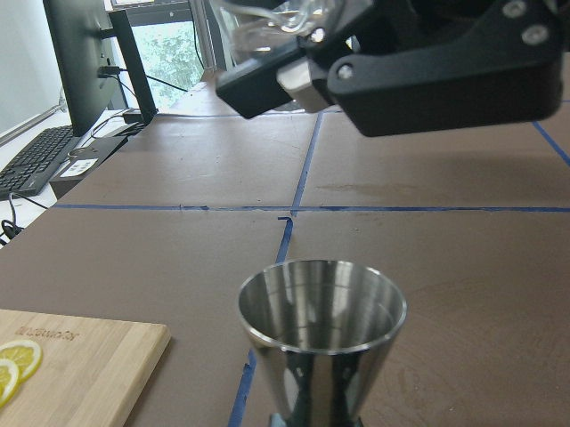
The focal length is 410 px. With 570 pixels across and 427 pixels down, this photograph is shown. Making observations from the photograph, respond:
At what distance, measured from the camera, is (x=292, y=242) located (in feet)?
1.70

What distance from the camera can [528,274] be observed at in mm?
430

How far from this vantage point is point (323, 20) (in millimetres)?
135

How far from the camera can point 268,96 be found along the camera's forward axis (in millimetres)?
165

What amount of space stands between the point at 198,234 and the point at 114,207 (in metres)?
0.17

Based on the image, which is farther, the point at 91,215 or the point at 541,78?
the point at 91,215

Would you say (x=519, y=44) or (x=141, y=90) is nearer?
(x=519, y=44)

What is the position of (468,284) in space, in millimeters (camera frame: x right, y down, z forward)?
(189, 71, 427)

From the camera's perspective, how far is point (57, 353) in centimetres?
38.0

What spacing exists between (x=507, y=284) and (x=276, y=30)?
382 millimetres

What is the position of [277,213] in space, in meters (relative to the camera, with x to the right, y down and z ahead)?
(-0.011, -0.003, 0.578)

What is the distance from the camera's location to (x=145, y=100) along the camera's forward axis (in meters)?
1.06

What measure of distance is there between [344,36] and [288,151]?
24.45 inches

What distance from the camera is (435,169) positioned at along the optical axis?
63.9 cm

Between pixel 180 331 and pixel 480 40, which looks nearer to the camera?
pixel 480 40

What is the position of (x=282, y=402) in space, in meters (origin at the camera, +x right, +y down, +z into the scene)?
(-0.001, 0.095, 0.210)

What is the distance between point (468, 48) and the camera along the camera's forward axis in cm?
11.2

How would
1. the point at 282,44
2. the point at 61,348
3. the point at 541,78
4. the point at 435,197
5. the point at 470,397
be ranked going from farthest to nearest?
the point at 435,197
the point at 61,348
the point at 470,397
the point at 282,44
the point at 541,78

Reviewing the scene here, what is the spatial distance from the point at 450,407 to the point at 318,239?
9.74 inches

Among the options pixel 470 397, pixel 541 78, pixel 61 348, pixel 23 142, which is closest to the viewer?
pixel 541 78

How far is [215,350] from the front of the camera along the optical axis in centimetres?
38.9

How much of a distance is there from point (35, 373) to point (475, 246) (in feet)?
1.52
